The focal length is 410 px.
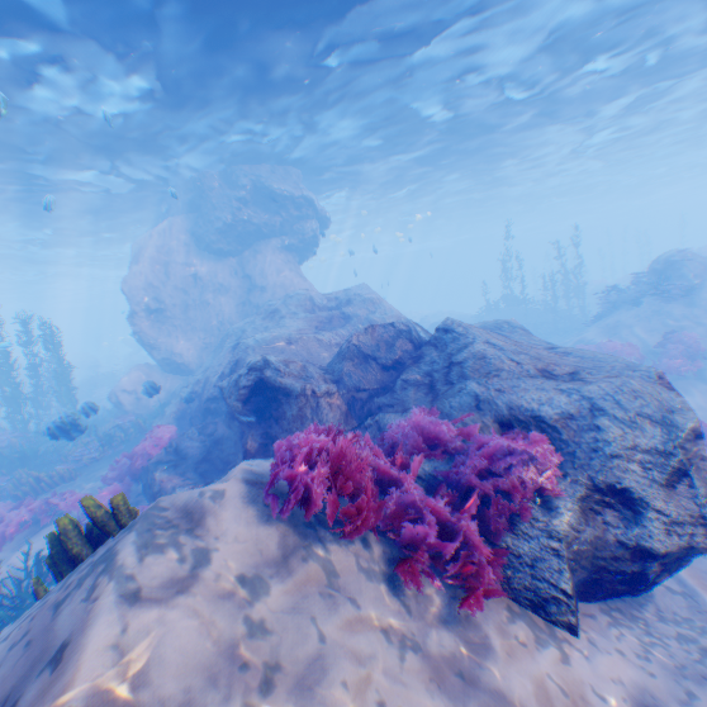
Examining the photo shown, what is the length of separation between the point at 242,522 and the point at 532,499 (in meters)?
3.27

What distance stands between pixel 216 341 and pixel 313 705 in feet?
63.5

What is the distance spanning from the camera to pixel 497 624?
385 centimetres

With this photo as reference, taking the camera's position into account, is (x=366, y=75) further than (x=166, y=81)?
Yes

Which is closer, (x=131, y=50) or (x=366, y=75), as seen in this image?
(x=131, y=50)

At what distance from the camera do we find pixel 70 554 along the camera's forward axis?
164 inches

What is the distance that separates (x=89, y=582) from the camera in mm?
2906

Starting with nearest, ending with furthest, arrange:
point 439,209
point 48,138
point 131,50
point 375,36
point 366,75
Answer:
1. point 131,50
2. point 375,36
3. point 366,75
4. point 48,138
5. point 439,209

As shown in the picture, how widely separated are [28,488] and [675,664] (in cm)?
1599

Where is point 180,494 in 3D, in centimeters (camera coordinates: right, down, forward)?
(-156, 127, 370)

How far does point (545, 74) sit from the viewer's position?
16412 millimetres

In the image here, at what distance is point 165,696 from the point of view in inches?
87.9

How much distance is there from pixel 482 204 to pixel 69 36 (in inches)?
1574

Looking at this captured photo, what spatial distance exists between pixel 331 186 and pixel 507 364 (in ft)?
79.1

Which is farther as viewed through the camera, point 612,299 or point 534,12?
point 612,299

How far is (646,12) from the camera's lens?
13208 millimetres

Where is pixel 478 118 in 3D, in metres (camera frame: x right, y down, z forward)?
(6.23, -11.75, 19.91)

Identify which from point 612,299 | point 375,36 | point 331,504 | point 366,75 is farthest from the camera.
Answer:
point 612,299

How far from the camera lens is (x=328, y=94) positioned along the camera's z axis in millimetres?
15355

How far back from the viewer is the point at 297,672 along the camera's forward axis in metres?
2.60

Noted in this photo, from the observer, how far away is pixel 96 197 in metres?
22.6

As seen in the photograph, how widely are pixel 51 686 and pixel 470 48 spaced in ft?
58.5

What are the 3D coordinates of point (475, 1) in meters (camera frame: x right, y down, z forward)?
(3.54, -10.18, 11.46)
